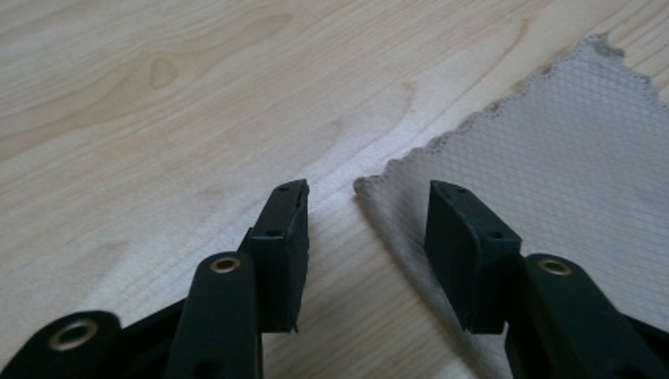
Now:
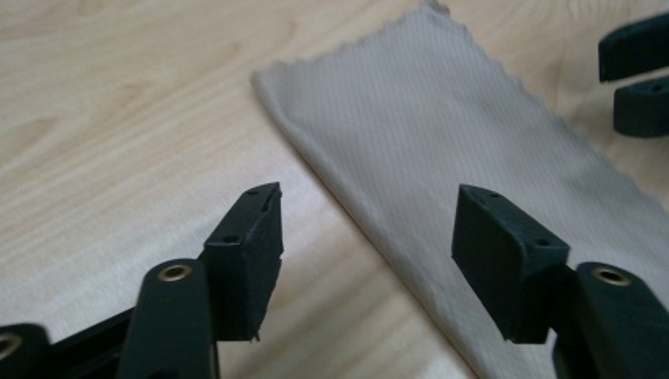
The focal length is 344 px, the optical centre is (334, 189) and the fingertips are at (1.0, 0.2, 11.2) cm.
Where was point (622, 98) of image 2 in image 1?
out of view
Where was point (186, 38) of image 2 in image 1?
[276, 116]
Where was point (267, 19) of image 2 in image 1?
[375, 82]
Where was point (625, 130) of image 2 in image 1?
out of view
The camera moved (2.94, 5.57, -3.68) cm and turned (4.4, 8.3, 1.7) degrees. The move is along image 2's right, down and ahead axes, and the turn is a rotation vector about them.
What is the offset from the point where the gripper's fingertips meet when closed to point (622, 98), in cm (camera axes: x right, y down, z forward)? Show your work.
In image 1: out of view, so can't triangulate
Estimated depth ≈ 13.6 cm
Right of the camera ≈ 11.5 cm
Down from the camera ≈ -3.7 cm
Offset = (right, down, depth) - fingertips = (11.5, -3.7, 13.6) - (1.0, 0.2, 11.2) = (10.5, -3.9, 2.4) cm
Between the fingers? no
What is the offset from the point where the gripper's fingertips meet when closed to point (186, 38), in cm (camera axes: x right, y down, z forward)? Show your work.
In image 1: (276, 116)
Lens distortion: small
Corrected for the turn = (276, 116) rotated by (-4.4, -8.3, -1.7) degrees = (222, 144)
Parallax in y = 144 - 38 = 106 px
Pixels from centre = 144 - 189 = -45 px
Depth = (focal length · move down - pixels from centre · move ahead) / parallax = (344 · 5.57 - (-45) · (-3.68)) / 106 = (1916.08 - 165.6) / 106 = 1750.48 / 106 = 16.5 cm
Right of the camera = (x - centre x) · depth / focal length = (186 - 334) · 16.5 / 344 = -7.1 cm
Down from the camera = (y - centre y) · depth / focal length = (38 - 189) · 16.5 / 344 = -7.2 cm
Offset = (right, down, depth) - fingertips = (-7.1, -7.2, 16.5) - (1.0, 0.2, 11.2) = (-8.1, -7.4, 5.3) cm
Between the fingers? no
